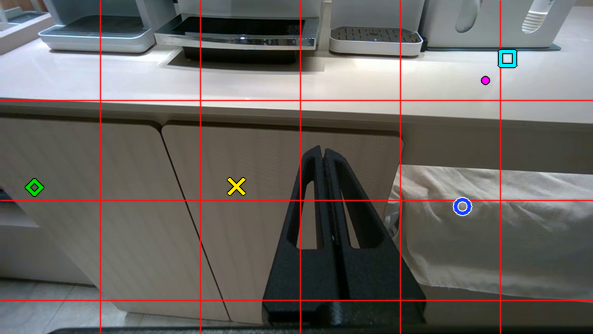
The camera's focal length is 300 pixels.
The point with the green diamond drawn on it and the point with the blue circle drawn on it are 1.001 metres apart.
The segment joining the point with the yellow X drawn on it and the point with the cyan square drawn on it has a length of 0.616 metres.
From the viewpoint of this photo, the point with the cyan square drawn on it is 0.623 metres away.
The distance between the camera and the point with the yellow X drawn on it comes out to 0.584 metres.
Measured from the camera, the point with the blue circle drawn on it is 0.769 metres away.
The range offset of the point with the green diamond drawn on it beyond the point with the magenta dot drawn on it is 0.103 metres.
